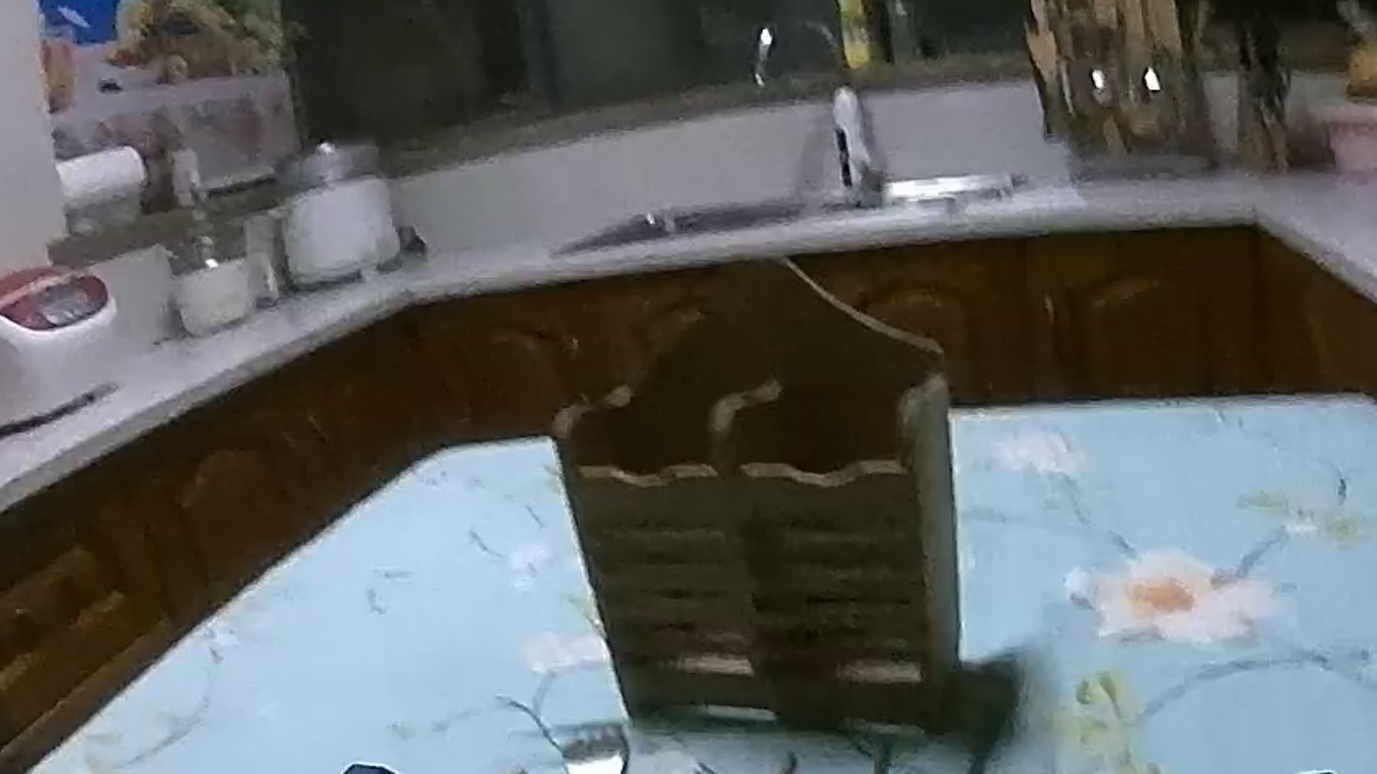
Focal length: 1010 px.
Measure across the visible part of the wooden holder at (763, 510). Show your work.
Physical size ~ 18.0 cm
Edges: (755, 265), (755, 711)
Size in pixels = 711 - 265 = 446 px
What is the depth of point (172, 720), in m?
0.433
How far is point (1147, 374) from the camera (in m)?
1.394
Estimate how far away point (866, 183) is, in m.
1.794
